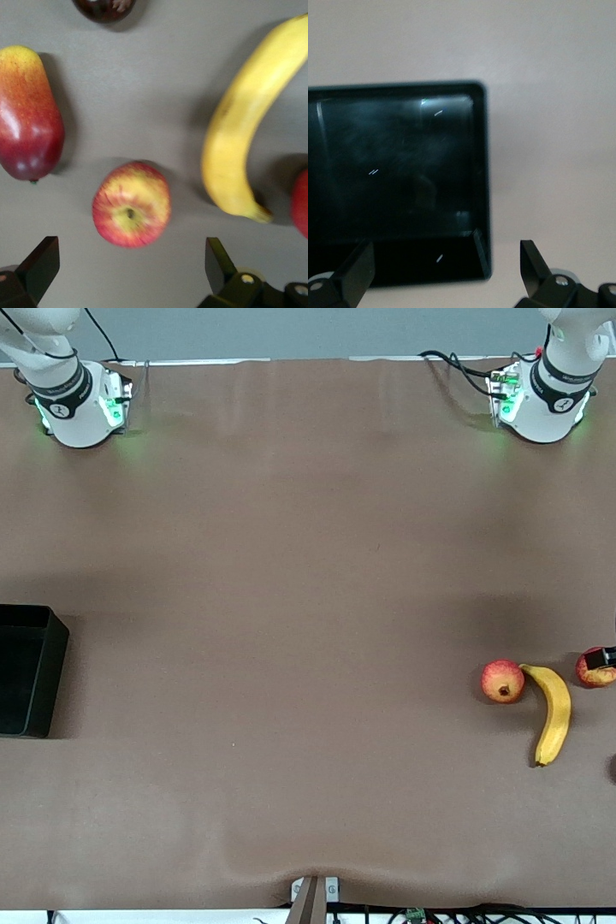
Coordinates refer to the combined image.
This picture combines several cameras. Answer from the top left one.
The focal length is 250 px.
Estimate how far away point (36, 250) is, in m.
0.13
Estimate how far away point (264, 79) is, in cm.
19.8
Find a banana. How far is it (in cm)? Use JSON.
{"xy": [250, 115], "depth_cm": 20.5}
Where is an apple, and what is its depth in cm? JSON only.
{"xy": [131, 204], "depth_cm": 20.7}
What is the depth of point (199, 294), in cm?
30.0
